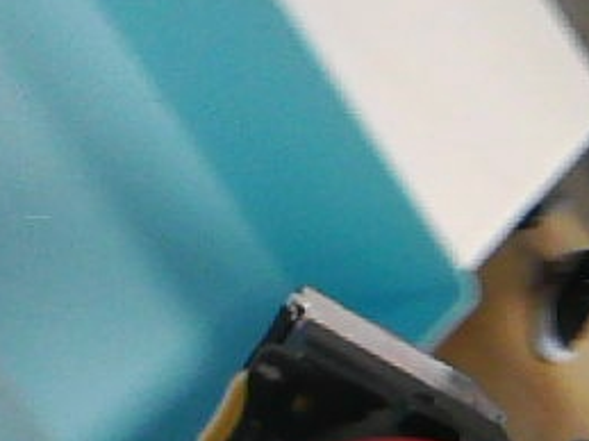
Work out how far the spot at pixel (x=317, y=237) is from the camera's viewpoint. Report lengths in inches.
23.6 in.

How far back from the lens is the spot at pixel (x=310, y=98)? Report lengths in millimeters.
565 mm.

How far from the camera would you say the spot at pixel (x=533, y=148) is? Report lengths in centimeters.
84.2 cm.

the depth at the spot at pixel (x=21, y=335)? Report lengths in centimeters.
51.3 cm.

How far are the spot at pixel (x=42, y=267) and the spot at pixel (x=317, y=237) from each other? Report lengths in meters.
0.144 m.

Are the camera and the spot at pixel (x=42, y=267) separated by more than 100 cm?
No.

